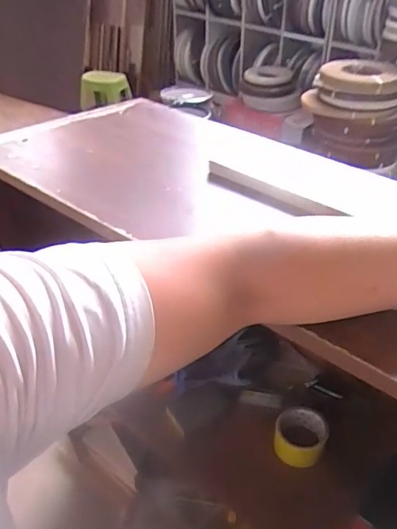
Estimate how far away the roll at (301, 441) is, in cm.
78.6
